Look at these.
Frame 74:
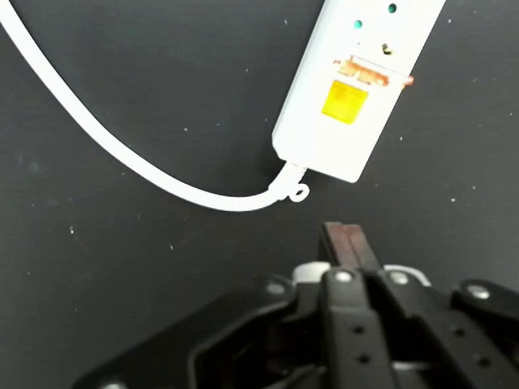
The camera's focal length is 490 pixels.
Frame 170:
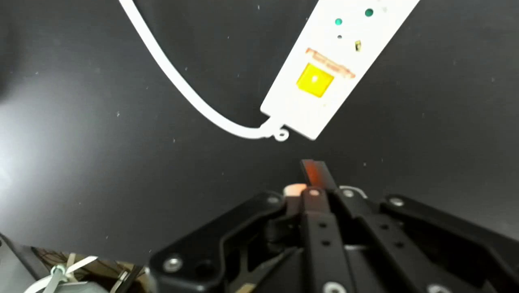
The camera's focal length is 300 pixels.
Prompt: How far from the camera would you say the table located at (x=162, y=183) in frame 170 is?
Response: roughly 35.3 cm

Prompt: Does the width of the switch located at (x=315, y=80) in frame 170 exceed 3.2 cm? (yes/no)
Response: no

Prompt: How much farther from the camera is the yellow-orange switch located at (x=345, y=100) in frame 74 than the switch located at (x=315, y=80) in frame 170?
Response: 3.6 cm

